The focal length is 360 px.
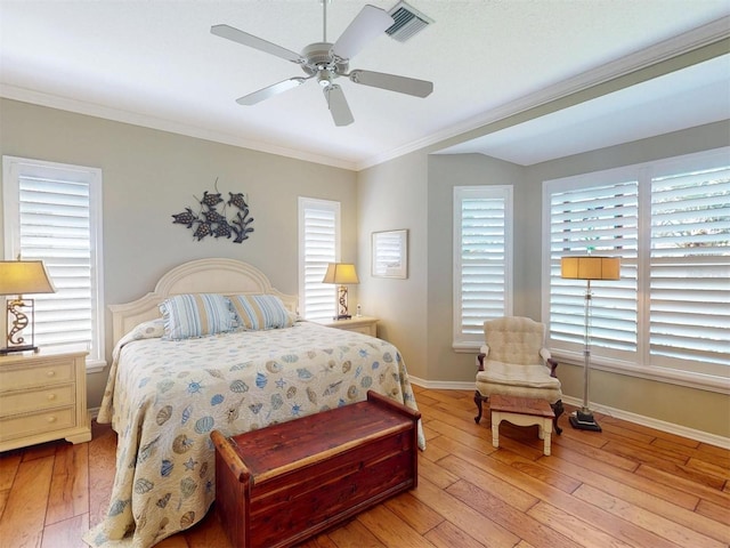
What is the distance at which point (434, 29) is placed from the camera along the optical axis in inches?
85.6

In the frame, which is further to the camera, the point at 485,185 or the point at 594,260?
the point at 485,185

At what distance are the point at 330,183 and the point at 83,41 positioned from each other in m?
2.82

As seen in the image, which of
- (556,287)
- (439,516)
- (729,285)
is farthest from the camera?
(556,287)

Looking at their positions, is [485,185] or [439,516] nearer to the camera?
[439,516]

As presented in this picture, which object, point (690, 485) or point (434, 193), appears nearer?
point (690, 485)

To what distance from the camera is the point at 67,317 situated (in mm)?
3111

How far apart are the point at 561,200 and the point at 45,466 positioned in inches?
194

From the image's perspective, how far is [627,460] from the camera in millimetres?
2582

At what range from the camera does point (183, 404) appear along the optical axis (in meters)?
1.88

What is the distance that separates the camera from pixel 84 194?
319cm

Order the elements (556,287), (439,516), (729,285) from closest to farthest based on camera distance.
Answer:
(439,516) → (729,285) → (556,287)

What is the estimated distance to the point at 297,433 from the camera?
6.77ft

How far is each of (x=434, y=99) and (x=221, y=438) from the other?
2.98 meters

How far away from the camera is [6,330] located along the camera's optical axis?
290cm

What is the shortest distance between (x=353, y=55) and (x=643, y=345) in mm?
3359

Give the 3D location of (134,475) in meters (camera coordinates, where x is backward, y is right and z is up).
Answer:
(-1.76, -1.14, -0.99)

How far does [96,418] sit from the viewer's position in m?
3.15

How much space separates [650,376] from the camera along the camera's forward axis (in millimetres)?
3119

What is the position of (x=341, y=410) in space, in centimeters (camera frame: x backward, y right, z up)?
(-238, -16, -91)

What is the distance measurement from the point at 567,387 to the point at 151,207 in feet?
15.0

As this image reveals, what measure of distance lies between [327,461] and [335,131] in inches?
125

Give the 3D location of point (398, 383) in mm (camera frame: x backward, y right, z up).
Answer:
(-2766, 261, -844)
